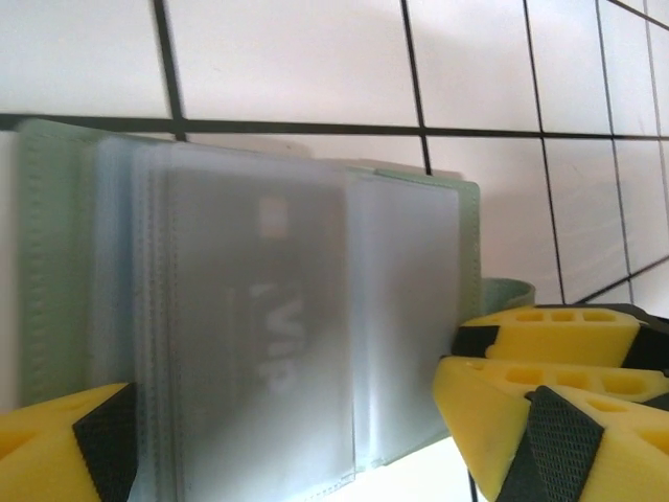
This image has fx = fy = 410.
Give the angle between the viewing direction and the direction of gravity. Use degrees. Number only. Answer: 36
